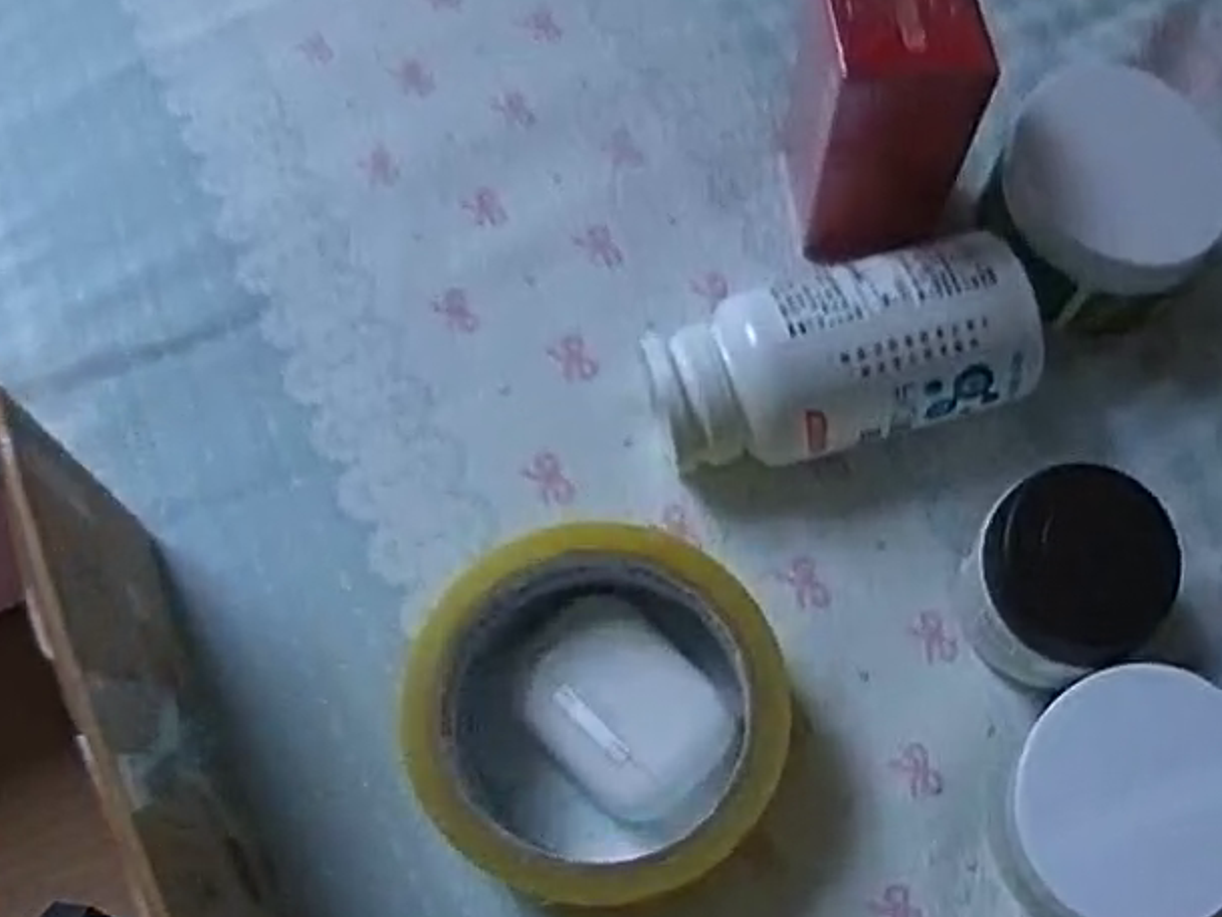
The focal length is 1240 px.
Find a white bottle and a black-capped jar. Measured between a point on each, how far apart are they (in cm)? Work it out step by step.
White bottle: at (853, 356), depth ≈ 32.4 cm
Black-capped jar: at (1078, 572), depth ≈ 31.1 cm
Offset across the image ≈ 8.1 cm
Depth offset = 32.4 - 31.1 = 1.3 cm
Total distance = √(offset across the image² + depth offset²) = √(8.1² + 1.3²) = 8.2 cm
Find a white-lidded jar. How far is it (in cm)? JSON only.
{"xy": [1124, 196], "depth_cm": 33.0}
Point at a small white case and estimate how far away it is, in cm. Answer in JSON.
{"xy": [632, 728], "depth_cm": 32.3}
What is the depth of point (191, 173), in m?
0.387
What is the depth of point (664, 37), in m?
0.405
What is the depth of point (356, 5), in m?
0.410
